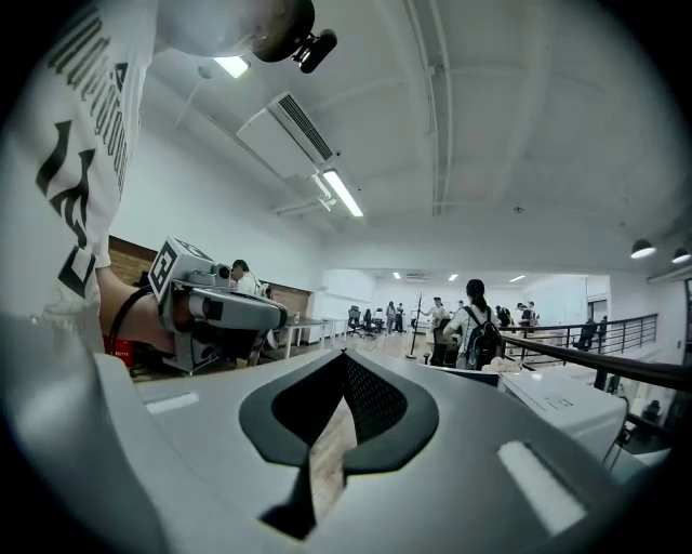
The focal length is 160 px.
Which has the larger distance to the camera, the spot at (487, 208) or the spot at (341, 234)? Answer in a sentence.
Depth comparison of the spot at (487, 208) and the spot at (341, 234): the farther is the spot at (341, 234).
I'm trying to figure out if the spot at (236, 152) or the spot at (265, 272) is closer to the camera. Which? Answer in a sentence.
The spot at (236, 152) and the spot at (265, 272) differ in depth, and the closer of them is the spot at (236, 152).
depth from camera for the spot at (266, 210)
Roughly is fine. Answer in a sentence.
The distance between the camera and the spot at (266, 210) comes out to 9 ft.
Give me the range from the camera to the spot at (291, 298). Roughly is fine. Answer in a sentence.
The depth of the spot at (291, 298) is 12 ft.
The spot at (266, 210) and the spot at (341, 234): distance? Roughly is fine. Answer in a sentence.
Between the spot at (266, 210) and the spot at (341, 234), the distance is 7 ft.
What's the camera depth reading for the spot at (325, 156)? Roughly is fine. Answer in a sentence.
The distance between the camera and the spot at (325, 156) comes out to 5 ft.
